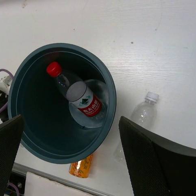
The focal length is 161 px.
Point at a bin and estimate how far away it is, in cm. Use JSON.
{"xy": [37, 118], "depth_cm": 39.9}
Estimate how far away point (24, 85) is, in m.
0.36
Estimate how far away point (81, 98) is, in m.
0.41
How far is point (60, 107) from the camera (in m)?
0.51
